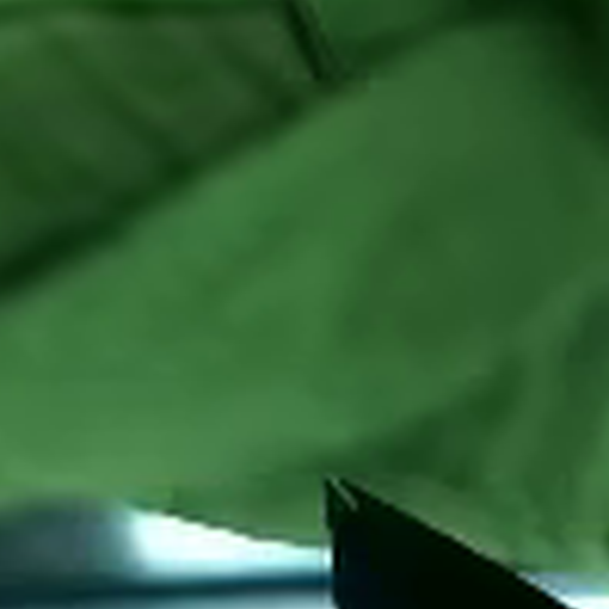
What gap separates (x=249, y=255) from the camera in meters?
0.24

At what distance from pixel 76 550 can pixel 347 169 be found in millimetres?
91

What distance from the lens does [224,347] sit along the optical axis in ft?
0.79

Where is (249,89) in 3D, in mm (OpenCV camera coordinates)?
(-9, -34, 226)

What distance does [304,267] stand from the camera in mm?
237

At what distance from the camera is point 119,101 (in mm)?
226

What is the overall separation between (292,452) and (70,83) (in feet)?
0.25

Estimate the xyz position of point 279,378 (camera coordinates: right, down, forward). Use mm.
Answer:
(-4, 13, 244)

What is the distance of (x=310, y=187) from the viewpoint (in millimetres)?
232

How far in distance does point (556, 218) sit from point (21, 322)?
0.09 metres

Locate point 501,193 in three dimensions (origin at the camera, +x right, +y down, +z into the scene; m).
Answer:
(0.031, -0.018, 0.234)

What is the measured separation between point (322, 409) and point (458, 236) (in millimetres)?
38

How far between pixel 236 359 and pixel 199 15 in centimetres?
5.9

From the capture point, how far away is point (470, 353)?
0.24 m

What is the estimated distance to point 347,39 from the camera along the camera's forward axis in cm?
22.4

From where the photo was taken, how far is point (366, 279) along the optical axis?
238 mm

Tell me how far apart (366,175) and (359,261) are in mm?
15

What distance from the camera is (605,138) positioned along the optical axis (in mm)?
231
